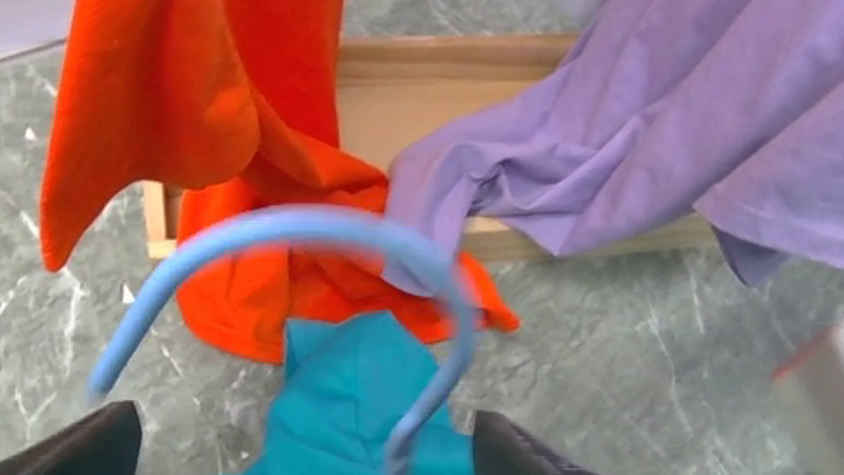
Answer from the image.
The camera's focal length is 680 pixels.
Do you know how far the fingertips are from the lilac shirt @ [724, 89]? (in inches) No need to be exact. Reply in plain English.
Estimated at 17 in.
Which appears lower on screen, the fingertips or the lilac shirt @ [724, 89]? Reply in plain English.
In the shot, the fingertips appear lower than the lilac shirt @ [724, 89].
